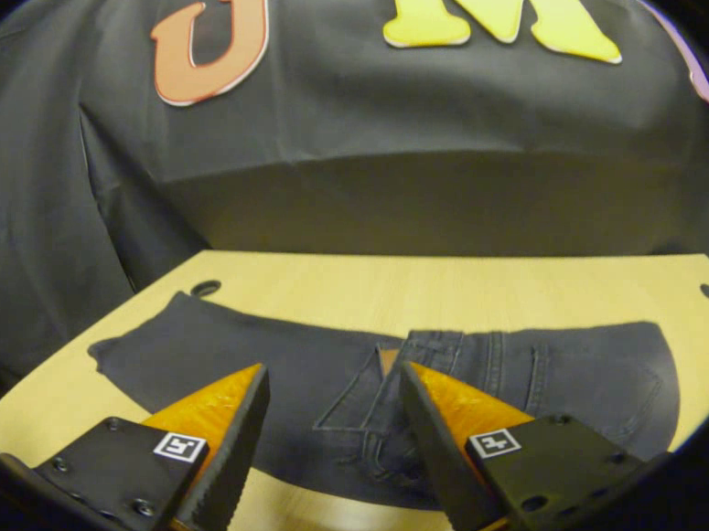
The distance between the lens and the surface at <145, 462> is 4 cm.
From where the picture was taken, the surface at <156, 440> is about 6 cm away.
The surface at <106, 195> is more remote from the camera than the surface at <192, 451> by 52 cm.
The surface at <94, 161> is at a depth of 53 cm.
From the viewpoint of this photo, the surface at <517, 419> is 8 cm away.
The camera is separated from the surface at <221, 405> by 9 cm.
